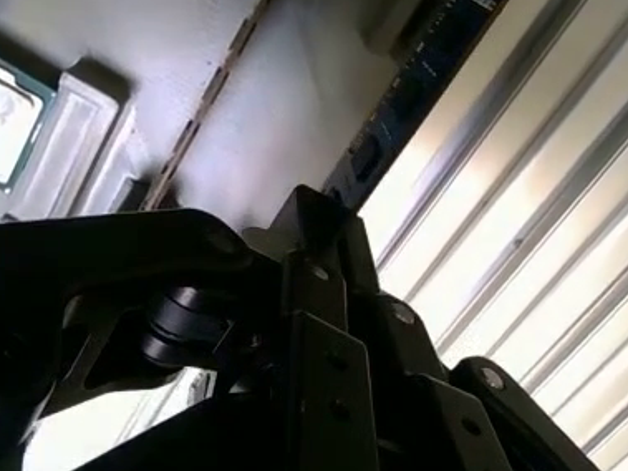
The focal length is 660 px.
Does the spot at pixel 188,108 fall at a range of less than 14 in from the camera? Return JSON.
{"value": true}

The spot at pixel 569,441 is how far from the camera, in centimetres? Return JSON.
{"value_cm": 10.8}

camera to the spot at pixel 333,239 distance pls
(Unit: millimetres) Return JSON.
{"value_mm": 140}

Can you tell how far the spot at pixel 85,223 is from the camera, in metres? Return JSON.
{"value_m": 0.100}

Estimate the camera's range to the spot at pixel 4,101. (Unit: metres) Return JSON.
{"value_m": 0.182}

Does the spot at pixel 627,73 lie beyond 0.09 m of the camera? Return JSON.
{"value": true}

